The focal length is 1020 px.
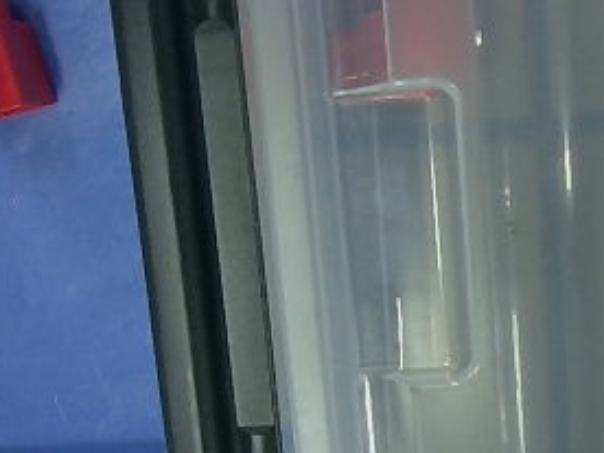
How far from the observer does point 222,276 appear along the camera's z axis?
29.6cm

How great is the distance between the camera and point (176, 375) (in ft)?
0.977

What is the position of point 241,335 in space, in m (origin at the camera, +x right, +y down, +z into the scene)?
(-0.017, 0.031, 0.297)

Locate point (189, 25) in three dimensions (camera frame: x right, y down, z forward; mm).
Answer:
(-30, -54, 288)

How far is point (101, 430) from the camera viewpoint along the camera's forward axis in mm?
503

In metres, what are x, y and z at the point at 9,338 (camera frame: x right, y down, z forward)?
(-0.136, 0.053, 0.507)

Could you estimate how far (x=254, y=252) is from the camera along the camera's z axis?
29.6cm

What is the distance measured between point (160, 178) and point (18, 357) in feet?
0.819

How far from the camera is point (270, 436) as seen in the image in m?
0.301

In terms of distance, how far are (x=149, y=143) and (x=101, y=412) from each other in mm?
247

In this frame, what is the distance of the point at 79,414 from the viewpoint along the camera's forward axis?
0.505 meters

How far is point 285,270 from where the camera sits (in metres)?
0.301

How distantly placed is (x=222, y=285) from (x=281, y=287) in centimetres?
1.7

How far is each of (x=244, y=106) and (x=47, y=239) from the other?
22.9 centimetres

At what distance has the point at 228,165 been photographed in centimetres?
29.3

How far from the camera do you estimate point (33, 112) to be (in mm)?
485
